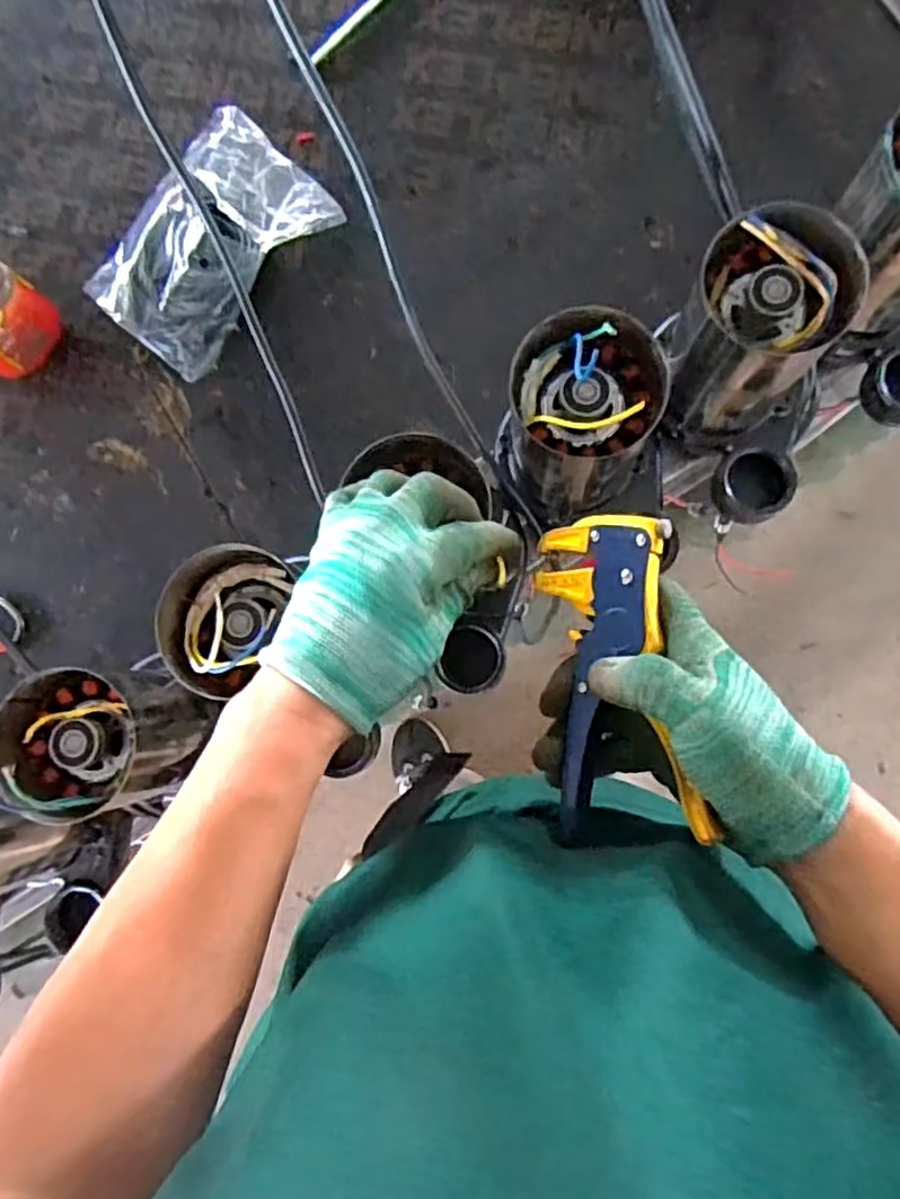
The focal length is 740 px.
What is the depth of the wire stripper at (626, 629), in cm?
39.5
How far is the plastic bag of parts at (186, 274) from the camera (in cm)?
63.7
